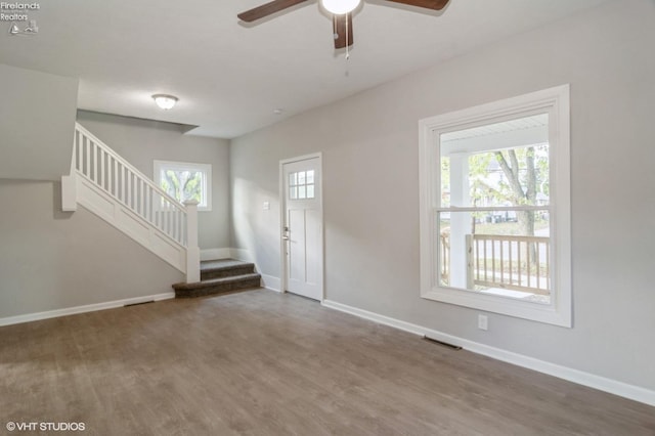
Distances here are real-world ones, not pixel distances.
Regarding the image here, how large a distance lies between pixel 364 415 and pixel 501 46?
126 inches

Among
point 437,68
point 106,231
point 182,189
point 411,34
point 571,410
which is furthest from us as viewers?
point 182,189

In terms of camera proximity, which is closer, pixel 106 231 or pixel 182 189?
pixel 106 231

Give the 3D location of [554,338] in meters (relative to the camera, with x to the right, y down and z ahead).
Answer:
(1.82, 0.97, 2.77)

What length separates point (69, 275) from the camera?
15.0 ft

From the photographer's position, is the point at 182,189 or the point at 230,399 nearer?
the point at 230,399

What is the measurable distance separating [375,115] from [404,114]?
0.45 metres

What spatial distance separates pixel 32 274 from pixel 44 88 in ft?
7.58

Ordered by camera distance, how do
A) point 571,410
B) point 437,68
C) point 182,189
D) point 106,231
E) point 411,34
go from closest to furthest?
1. point 571,410
2. point 411,34
3. point 437,68
4. point 106,231
5. point 182,189

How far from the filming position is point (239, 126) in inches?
237

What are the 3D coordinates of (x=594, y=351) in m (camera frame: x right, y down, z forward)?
(1.99, 1.00, 2.58)

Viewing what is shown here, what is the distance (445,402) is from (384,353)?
2.91 ft

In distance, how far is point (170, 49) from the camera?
10.4ft

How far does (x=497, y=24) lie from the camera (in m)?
2.79

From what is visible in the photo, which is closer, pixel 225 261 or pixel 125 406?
pixel 125 406

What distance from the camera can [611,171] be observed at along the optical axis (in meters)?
2.50

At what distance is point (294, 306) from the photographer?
4910 mm

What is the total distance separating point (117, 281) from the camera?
16.3 ft

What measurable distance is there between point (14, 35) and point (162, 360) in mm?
3025

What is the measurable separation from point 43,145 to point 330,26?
142 inches

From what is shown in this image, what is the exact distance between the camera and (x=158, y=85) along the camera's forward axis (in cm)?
404

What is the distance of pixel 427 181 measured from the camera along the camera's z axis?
141 inches

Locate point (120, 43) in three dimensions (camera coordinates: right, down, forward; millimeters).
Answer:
(-1827, -1538, 3039)
